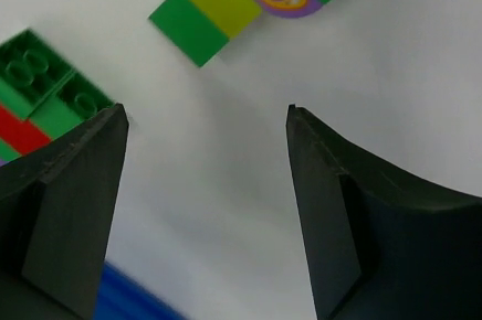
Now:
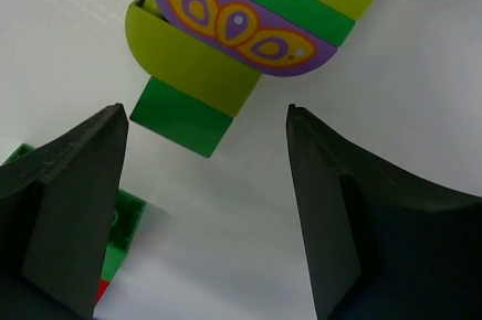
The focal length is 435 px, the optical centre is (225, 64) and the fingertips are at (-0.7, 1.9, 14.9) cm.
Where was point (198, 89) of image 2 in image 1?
[210, 7]
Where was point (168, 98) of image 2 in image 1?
[184, 8]
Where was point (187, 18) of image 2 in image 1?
out of view
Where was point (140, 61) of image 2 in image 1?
out of view
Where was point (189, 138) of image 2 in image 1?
[190, 45]
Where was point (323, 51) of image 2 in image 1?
[312, 4]
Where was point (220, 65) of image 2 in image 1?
out of view
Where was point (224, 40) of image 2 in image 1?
out of view
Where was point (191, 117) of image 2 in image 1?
[197, 29]
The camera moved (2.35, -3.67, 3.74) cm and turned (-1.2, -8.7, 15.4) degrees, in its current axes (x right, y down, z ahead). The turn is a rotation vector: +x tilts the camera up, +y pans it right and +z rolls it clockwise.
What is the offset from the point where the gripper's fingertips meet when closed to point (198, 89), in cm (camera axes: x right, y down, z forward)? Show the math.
Match in image 1: (210, 7)
Lens distortion: small
With the camera's turn undone = (210, 7) rotated by (1.2, 8.7, -15.4) degrees = (260, -5)
Disparity in y = -5 − 89 = -94 px
Pixels from centre = -5 − 64 = -69 px
Depth = (focal length × move down − pixels from centre × move ahead) ÷ disparity = (435 × (-3.67) − (-69) × 3.74) ÷ (-94) = (-1596.45 − (-258.06)) ÷ (-94) = -1338.39 ÷ (-94) = 14.2 cm
Right of the camera = (x − centre x) × depth ÷ focal length = (198 − 225) × 14.2 ÷ 435 = -0.9 cm
Down from the camera = (y − centre y) × depth ÷ focal length = (89 − 64) × 14.2 ÷ 435 = 0.8 cm
From the fingertips = (right, down, depth) − fingertips = (-0.9, 0.8, 14.2) − (-0.7, 1.9, 14.9) = (-0.2, -1.1, -0.7) cm
Between the fingers? maybe
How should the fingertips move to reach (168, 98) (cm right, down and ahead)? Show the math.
Match in image 1: (184, 8)
Lens distortion: small
With the camera's turn undone = (184, 8) rotated by (1.2, 8.7, -15.4) degrees = (235, 3)
Disparity in y = 3 − 98 = -95 px
Pixels from centre = 3 − 64 = -61 px
Depth = (focal length × move down − pixels from centre × move ahead) ÷ disparity = (435 × (-3.67) − (-61) × 3.74) ÷ (-95) = (-1596.45 − (-228.14)) ÷ (-95) = -1368.31 ÷ (-95) = 14.4 cm
Right of the camera = (x − centre x) × depth ÷ focal length = (168 − 225) × 14.4 ÷ 435 = -1.9 cm
Down from the camera = (y − centre y) × depth ÷ focal length = (98 − 64) × 14.4 ÷ 435 = 1.1 cm
From the fingertips = (right, down, depth) − fingertips = (-1.9, 1.1, 14.4) − (-0.7, 1.9, 14.9) = (-1.2, -0.8, -0.5) cm
Between the fingers? yes
